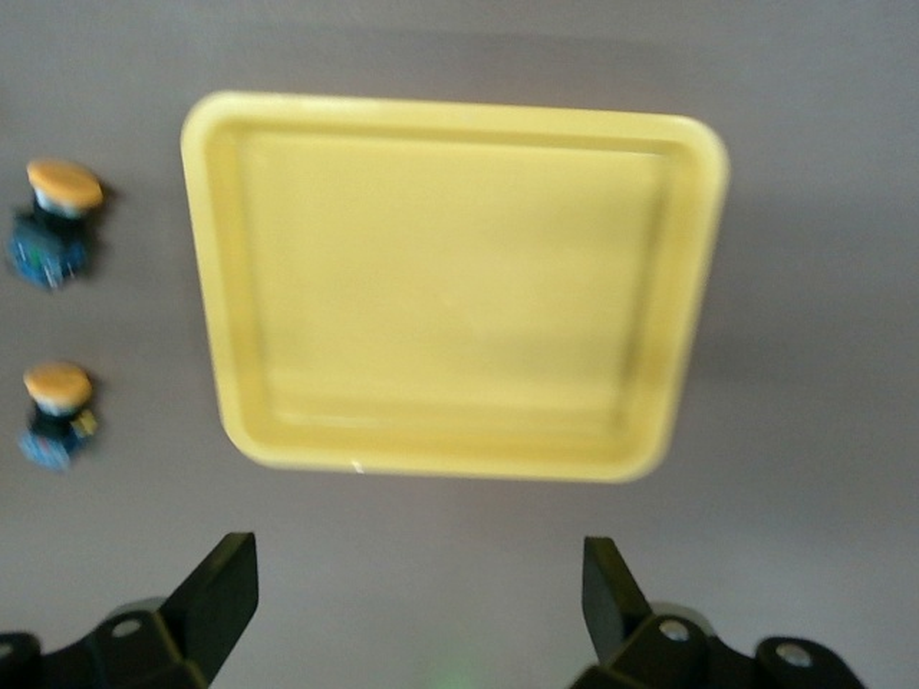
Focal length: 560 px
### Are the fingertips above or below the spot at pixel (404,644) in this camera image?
In the camera image, the fingertips are above the spot at pixel (404,644).

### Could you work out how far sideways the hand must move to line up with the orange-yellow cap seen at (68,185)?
The side-to-side move that centers the gripper on the orange-yellow cap seen at (68,185) is 0.240m to the left.

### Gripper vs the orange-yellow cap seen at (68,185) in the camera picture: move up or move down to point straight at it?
Seen from the hand camera, aiming at the orange-yellow cap seen at (68,185) calls for a shift up.

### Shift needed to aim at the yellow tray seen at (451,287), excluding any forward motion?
Centering the claw on the yellow tray means moving it 0.005m to the right and 0.074m up.

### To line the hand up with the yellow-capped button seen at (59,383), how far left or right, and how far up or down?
Relative to where the gripper currently aims, the yellow-capped button seen at (59,383) lies 0.290m to the left and 0.003m up.

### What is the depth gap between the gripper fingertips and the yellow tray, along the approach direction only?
Moving straight along its axis, the tool tip reaches the level of the yellow tray after 0.245m.

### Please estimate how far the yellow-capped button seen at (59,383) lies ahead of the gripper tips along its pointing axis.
Moving straight along its axis, the tool tip reaches the level of the yellow-capped button seen at (59,383) after 0.255m.

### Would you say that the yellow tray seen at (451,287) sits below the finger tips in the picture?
No.

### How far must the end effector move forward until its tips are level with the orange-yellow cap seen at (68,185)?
The forward distance from the fingertips along the approach axis to the orange-yellow cap seen at (68,185) is 0.208m.

